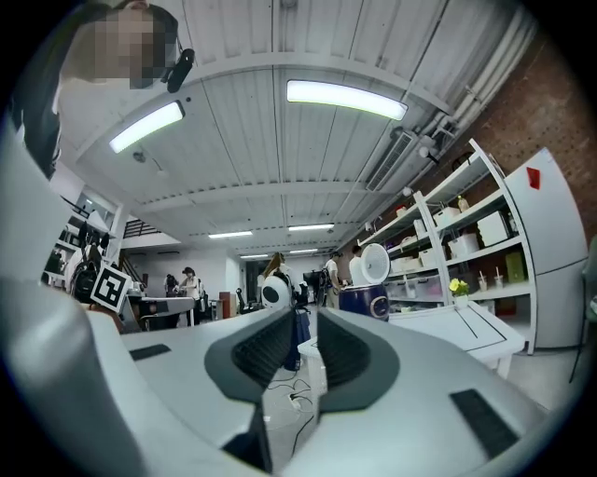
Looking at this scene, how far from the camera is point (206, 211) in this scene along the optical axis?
2.998 m

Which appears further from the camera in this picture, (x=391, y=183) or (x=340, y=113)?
(x=391, y=183)

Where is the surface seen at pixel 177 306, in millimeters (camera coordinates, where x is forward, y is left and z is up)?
(184, 215, -113)

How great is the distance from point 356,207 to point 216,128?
3.449 m

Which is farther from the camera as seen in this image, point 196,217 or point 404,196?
point 196,217

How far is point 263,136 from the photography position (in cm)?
156.9

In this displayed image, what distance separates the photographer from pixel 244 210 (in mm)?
3182

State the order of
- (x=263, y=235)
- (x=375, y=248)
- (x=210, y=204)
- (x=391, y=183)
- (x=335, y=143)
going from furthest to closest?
(x=263, y=235) → (x=210, y=204) → (x=391, y=183) → (x=335, y=143) → (x=375, y=248)

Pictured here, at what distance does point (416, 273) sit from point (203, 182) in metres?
3.890

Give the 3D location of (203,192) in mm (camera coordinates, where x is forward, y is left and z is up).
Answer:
(2315, 1890, 932)

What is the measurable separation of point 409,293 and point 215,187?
12.222 ft

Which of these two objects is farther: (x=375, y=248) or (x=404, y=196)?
(x=404, y=196)

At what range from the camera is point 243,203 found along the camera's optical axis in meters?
2.930

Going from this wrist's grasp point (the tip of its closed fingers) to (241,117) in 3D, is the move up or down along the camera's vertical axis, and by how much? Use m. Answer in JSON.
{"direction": "up", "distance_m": 1.496}

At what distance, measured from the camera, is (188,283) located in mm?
3008

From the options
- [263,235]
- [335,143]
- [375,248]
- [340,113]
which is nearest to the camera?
[375,248]

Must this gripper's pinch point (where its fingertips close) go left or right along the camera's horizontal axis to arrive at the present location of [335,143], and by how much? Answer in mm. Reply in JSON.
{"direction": "right", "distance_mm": 479}

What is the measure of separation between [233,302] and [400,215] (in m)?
5.793

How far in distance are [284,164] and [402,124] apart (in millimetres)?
1855

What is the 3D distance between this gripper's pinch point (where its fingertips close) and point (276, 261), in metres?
1.839

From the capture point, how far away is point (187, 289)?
292.8cm

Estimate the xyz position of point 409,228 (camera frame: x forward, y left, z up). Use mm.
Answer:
(2321, -2056, 233)

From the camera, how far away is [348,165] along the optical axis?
2190mm

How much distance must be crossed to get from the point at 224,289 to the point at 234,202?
3552 mm

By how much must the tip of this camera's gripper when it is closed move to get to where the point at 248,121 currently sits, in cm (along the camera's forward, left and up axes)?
(122.7, 63.6, 148.3)

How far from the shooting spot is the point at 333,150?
1881mm

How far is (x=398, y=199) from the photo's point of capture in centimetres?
257.0
